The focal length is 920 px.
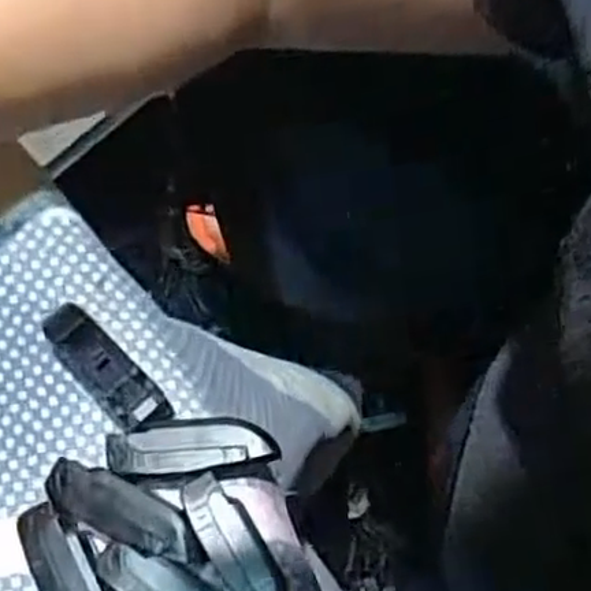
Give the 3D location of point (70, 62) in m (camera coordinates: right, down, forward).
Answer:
(-0.068, -0.069, 0.293)

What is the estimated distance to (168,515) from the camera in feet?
0.948

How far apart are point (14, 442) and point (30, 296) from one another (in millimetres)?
53

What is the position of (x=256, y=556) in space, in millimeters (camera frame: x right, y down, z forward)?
(-12, 84, 288)

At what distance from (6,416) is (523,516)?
0.263 meters

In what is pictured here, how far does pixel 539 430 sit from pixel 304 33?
22.0 cm

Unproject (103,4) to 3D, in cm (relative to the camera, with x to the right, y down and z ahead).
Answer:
(-5.7, -8.5, 29.0)

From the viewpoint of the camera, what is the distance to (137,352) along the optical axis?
0.324 metres

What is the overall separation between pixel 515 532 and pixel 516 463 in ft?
0.125

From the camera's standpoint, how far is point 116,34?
296 millimetres

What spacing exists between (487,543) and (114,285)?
0.253m

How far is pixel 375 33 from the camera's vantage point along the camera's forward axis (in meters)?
0.343

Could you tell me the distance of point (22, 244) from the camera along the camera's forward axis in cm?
34.0

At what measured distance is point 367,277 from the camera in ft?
1.730

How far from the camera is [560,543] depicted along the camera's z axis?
0.439 meters

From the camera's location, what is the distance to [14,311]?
33.2cm

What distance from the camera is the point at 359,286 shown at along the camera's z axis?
0.528m
